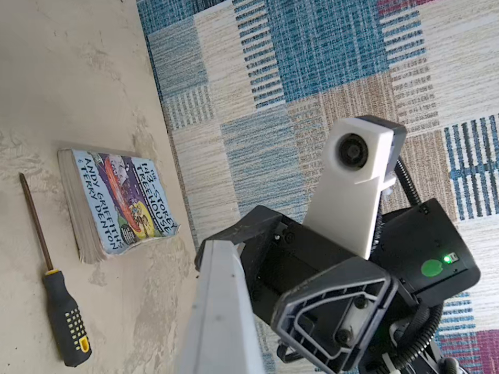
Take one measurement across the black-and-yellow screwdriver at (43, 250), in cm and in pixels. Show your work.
Physical size ≈ 19.2 cm
Opposite edges: (20, 173), (79, 364)
Size in pixels = √((79 − 20)² + (364 − 173)²) = 200 px
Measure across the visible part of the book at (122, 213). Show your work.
Physical size ≈ 12.4 cm
Opposite edges: (107, 153), (131, 247)
Size in pixels = √((131 − 107)² + (247 − 153)²) = 97 px
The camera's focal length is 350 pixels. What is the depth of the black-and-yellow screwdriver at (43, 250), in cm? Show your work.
Depth = focal length × physical size / size in pixels = 350 × 19.2 / 200 = 33.6 cm
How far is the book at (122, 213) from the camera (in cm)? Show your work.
Depth = focal length × physical size / size in pixels = 350 × 12.4 / 97 = 44.7 cm
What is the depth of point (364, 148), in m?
0.211
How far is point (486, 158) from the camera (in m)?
0.609
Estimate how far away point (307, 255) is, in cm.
23.4
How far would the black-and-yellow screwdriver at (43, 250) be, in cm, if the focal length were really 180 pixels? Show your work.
Depth = focal length × physical size / size in pixels = 180 × 19.2 / 200 = 17.3 cm
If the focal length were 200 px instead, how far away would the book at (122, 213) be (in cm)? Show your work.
Depth = focal length × physical size / size in pixels = 200 × 12.4 / 97 = 25.6 cm
